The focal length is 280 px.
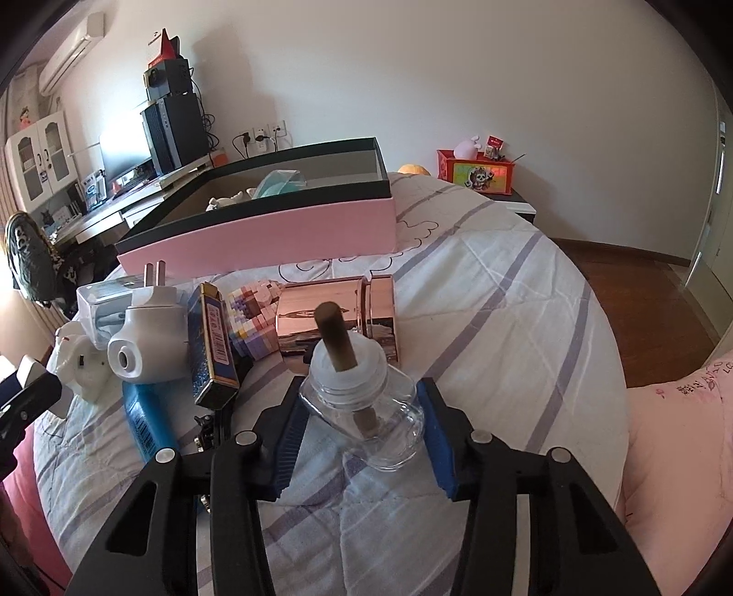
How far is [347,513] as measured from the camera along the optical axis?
0.087 meters

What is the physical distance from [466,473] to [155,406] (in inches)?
5.81

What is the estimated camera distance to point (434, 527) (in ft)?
0.258

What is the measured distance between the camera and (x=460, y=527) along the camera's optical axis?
76 mm

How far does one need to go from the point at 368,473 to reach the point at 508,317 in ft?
0.375

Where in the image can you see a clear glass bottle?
[367,417]

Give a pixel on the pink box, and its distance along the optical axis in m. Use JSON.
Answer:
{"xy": [275, 229], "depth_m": 0.201}

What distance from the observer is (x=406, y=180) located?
33.6 cm

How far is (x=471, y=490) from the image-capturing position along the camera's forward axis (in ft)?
0.201

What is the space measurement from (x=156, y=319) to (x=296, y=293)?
0.079 m

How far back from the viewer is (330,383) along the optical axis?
3.25 inches

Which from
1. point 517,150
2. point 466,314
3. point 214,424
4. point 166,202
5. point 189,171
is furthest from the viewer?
point 517,150

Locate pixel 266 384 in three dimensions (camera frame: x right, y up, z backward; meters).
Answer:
(-0.049, -0.036, -0.137)

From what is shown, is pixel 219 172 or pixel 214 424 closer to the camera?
pixel 214 424

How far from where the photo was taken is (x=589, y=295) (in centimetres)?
15.6

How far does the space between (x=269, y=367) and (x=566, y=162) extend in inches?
68.00

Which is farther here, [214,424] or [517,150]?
[517,150]

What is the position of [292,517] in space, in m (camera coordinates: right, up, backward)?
(-0.027, -0.079, -0.086)

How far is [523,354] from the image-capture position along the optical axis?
0.129m
